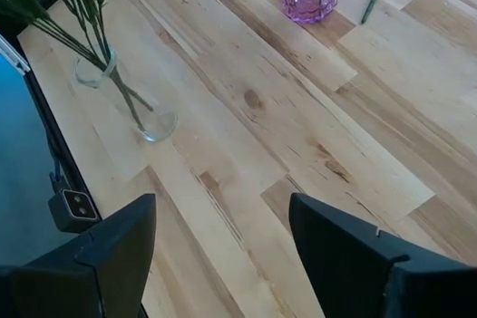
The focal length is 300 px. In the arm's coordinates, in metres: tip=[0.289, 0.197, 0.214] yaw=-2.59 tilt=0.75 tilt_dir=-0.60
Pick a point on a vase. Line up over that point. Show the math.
Vase: pixel (307, 5)
Going straight down, the gripper lands at: (286, 236)
Error right in the image ≈ 0.052 m
Error up in the image ≈ 0.270 m
Image right, in the arm's axes = (cos(yaw), sin(yaw)) = (cos(-2.59), sin(-2.59)) = (-0.852, -0.524)
Image up, in the arm's axes = (-sin(yaw), cos(yaw)) = (0.524, -0.852)
Move = error right × image right + error up × image up = 0.052 × (-0.852, -0.524) + 0.270 × (0.524, -0.852) = (0.097, -0.257) m
Goal = tip + move = (0.289, 0.197) + (0.097, -0.257) = (0.386, -0.060) m
Length of the move = √(0.097² + (-0.257)²) = 0.275 m
Lined up already (within 0.02 m)? 0.275 ≥ 0.02, so no
